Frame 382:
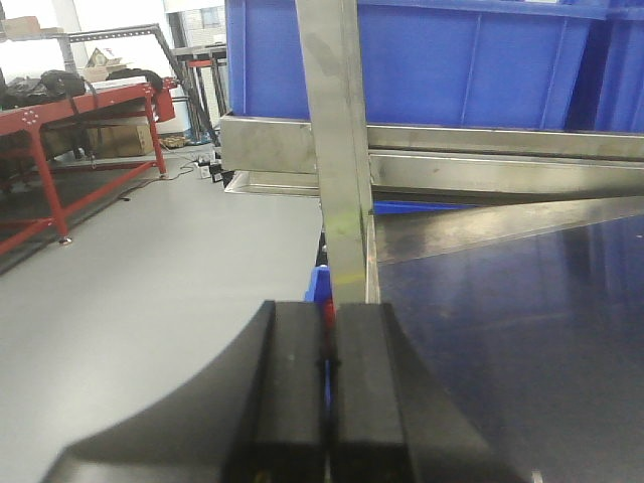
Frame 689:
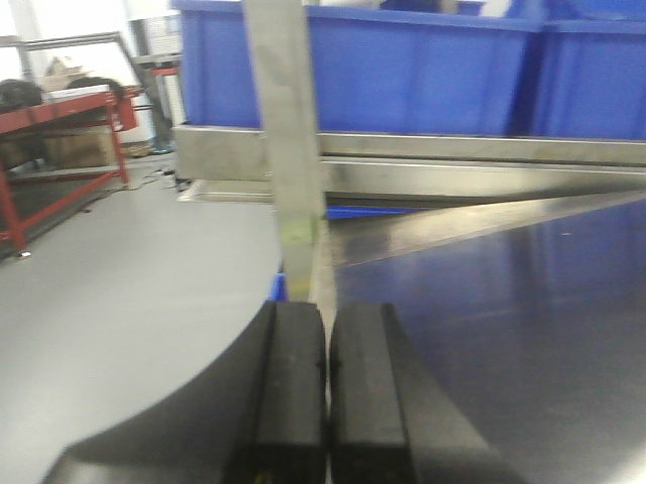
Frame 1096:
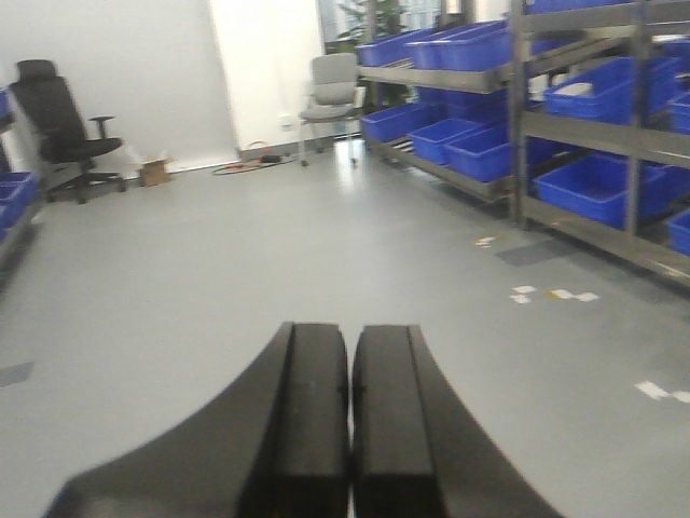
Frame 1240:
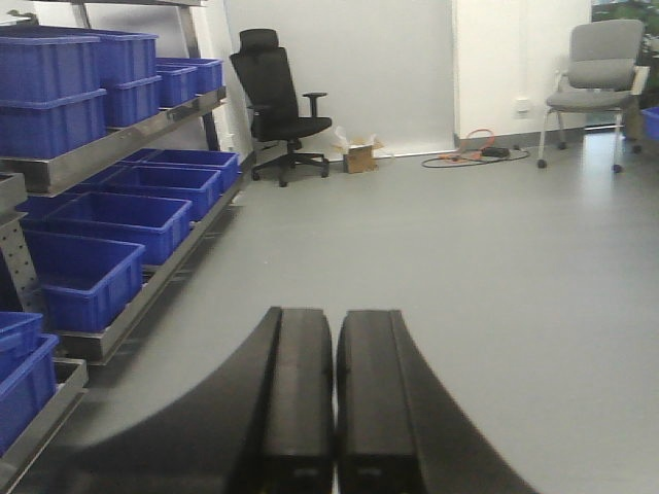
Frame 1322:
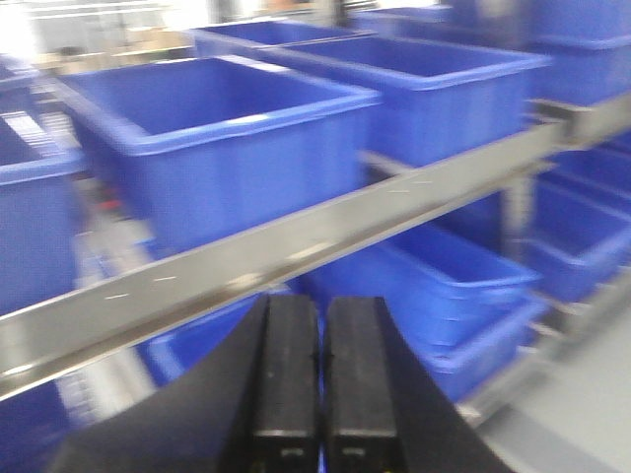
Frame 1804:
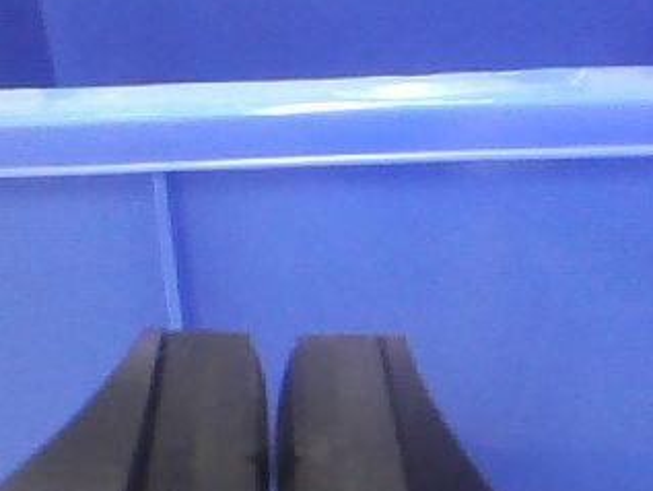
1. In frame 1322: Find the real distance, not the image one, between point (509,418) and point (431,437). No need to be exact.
Approx. 163 cm
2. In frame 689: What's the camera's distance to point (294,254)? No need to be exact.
Approx. 65 cm
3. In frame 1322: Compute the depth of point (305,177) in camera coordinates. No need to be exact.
Approx. 71 cm
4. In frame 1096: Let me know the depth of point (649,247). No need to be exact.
Approx. 204 cm
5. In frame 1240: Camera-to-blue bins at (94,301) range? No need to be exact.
Approx. 152 cm
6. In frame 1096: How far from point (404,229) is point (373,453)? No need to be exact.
Approx. 274 cm
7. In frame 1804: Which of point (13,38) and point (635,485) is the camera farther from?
Point (13,38)
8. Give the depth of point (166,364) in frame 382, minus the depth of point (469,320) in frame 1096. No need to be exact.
-31 cm
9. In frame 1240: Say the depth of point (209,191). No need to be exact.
Approx. 263 cm
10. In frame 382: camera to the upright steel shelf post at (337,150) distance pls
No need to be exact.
Approx. 59 cm
